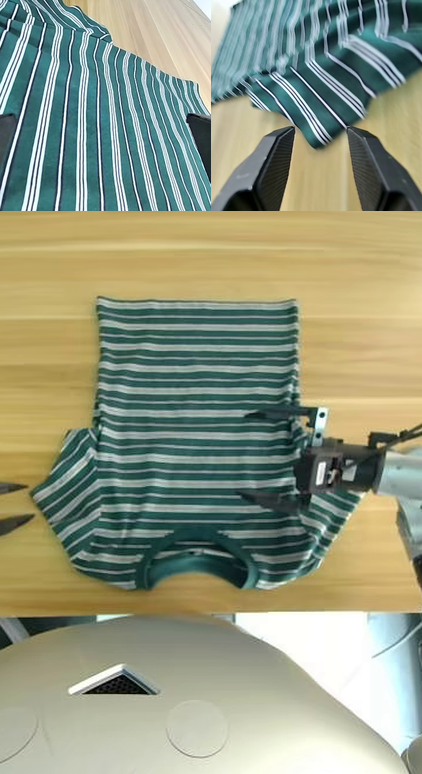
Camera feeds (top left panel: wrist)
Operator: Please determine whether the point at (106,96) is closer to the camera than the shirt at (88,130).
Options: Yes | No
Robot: No
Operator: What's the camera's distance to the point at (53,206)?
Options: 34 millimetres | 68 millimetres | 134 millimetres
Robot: 134 millimetres
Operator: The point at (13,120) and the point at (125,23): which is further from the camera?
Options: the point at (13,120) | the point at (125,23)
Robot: the point at (125,23)
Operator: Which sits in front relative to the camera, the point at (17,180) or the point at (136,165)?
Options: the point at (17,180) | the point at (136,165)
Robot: the point at (17,180)
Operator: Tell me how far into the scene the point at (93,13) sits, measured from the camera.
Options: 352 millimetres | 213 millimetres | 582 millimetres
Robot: 352 millimetres
